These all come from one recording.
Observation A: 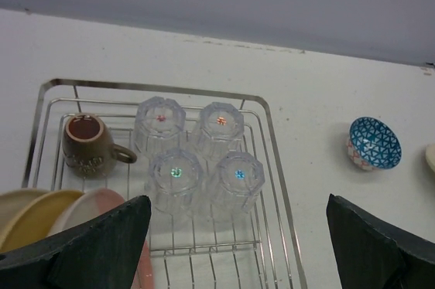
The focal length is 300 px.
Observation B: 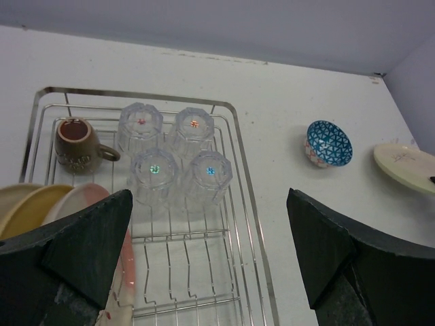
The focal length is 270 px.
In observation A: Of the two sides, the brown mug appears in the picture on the left.
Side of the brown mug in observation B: left.
